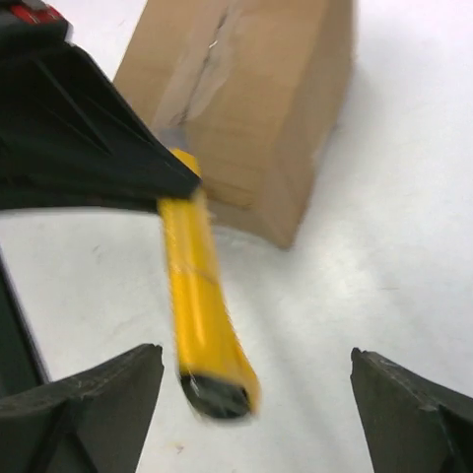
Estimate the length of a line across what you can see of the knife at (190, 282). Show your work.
Actual span ≈ 8.6 cm
Edges: (167, 198), (229, 418)
Span in pixels = √((229 − 167)² + (418 − 198)²) = 229 px
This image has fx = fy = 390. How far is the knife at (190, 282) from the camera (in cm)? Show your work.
Distance = focal length × actual span ÷ span in pixels = 390 × 8.6 ÷ 229 = 14.6 cm
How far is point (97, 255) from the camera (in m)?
0.462
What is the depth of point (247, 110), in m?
0.255
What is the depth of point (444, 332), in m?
0.360
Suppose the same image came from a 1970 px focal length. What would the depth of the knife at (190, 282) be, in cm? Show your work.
Distance = focal length × actual span ÷ span in pixels = 1970 × 8.6 ÷ 229 = 74.0 cm
